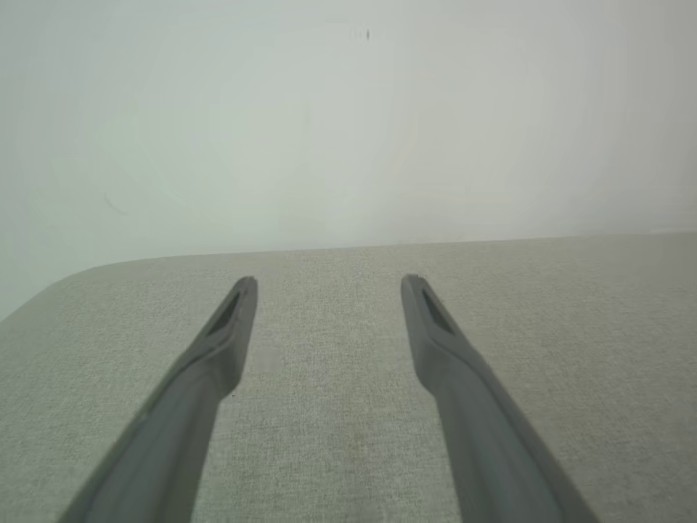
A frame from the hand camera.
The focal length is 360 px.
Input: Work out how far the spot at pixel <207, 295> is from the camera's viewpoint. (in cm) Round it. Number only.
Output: 34
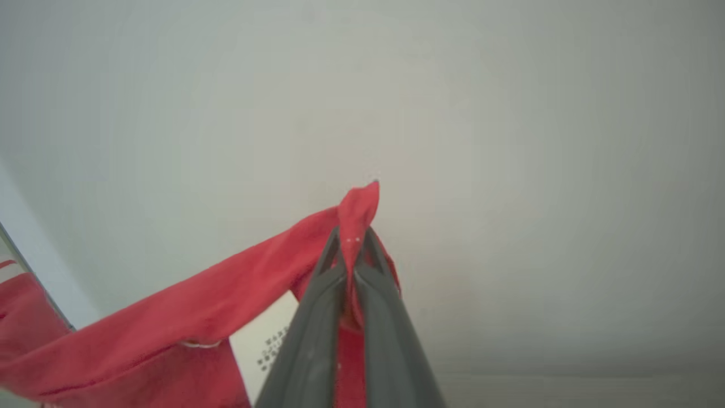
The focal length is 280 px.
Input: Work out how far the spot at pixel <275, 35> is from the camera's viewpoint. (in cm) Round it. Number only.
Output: 37
